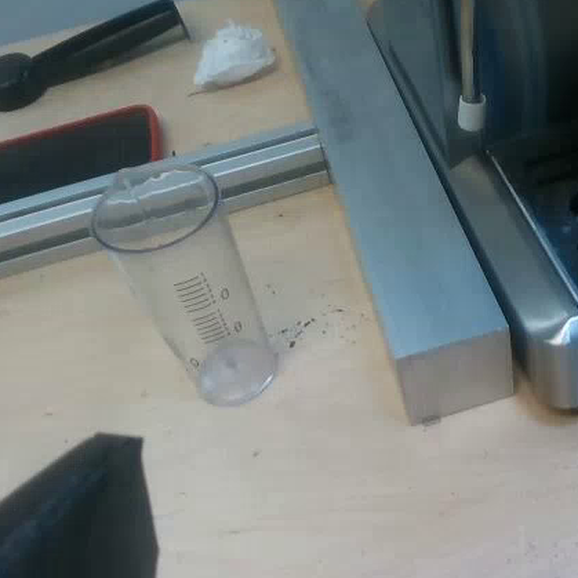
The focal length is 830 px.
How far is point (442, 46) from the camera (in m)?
0.384
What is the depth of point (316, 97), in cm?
49.3
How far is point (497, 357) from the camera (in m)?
0.370
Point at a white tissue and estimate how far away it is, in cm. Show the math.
Position in the image: (236, 51)
Opposite edges: (197, 72), (262, 36)
Size in the image = sqrt((262 - 197)**2 + (72 - 36)**2) = 74 px
Physical size ~ 5.4 cm
Depth = focal length * physical size / size in the image = 830 * 5.4 / 74 = 60.6 cm
